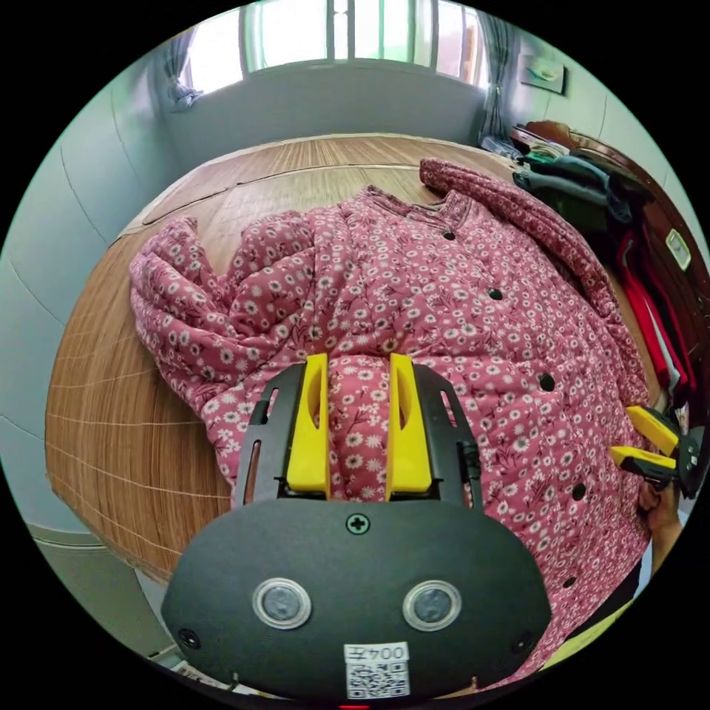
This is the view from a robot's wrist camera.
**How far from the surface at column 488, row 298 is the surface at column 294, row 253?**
Best guess: 0.212 metres.

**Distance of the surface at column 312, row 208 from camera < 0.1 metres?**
no

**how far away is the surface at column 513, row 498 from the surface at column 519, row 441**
That's roughly 0.046 metres.

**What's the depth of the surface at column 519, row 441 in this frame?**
Somewhere near 0.134 metres.

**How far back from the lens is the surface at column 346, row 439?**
That's 0.131 metres.

